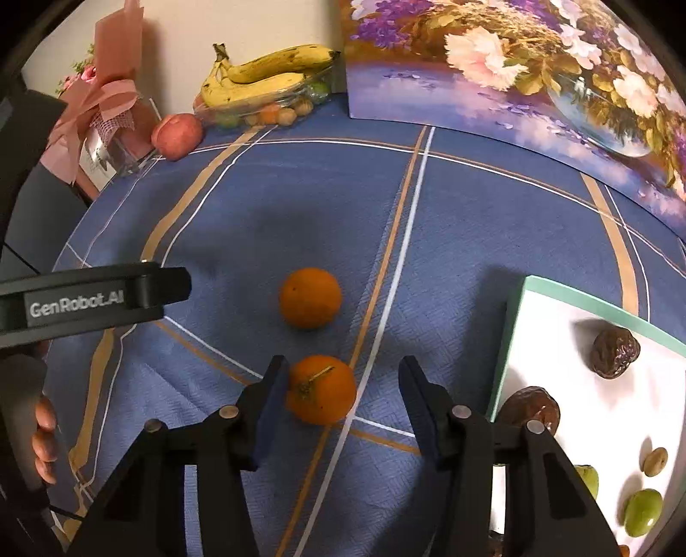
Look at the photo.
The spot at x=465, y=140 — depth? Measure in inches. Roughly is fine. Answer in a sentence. The estimated depth of the spot at x=465, y=140 from the camera is 9 in.
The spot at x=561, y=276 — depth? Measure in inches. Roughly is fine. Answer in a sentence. The estimated depth of the spot at x=561, y=276 from the camera is 5 in.
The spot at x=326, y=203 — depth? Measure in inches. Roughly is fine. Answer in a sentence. The estimated depth of the spot at x=326, y=203 from the camera is 8 in.
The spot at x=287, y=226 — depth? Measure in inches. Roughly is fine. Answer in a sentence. The estimated depth of the spot at x=287, y=226 from the camera is 8 in.
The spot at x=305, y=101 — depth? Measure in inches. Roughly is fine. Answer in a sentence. The estimated depth of the spot at x=305, y=101 from the camera is 11 in.
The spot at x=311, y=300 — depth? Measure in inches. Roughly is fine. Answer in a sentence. The estimated depth of the spot at x=311, y=300 from the camera is 6 in.
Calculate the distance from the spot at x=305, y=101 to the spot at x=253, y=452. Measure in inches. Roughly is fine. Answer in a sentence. The spot at x=253, y=452 lies at a distance from the spot at x=305, y=101 of about 14 in.
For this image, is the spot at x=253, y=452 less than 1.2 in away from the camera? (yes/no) No.
